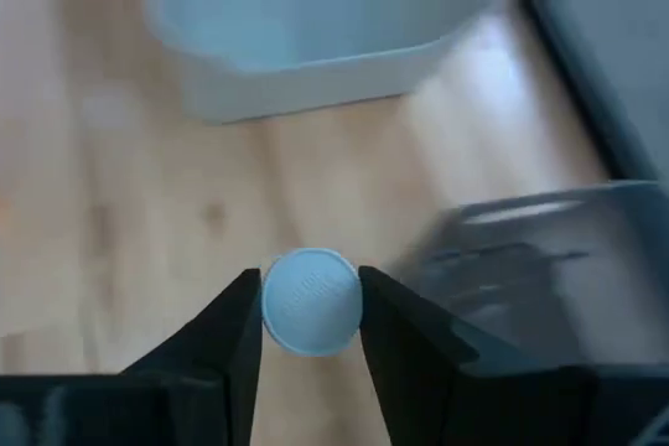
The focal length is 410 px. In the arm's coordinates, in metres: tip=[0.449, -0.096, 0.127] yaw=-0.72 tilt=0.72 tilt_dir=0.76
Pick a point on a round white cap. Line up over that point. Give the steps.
Round white cap: pixel (310, 301)
Where the gripper would land: (317, 289)
Gap right in the image ≈ -0.003 m
Gap up in the image ≈ -0.005 m
Image right, in the arm's axes = (cos(yaw), sin(yaw)) = (cos(-0.72), sin(-0.72)) = (0.752, -0.659)
Image up, in the arm's axes = (-sin(yaw), cos(yaw)) = (0.659, 0.752)
Move = gap right · image right + gap up · image up = -0.003 · (0.752, -0.659) + (-0.005) · (0.659, 0.752) = (-0.006, -0.002) m
Goal = tip + move = (0.449, -0.096) + (-0.006, -0.002) = (0.443, -0.098) m
Length of the move = √((-0.006)² + (-0.002)²) = 0.006 m
Lined up before the move (within 0.02 m)? 0.006 < 0.02, so yes
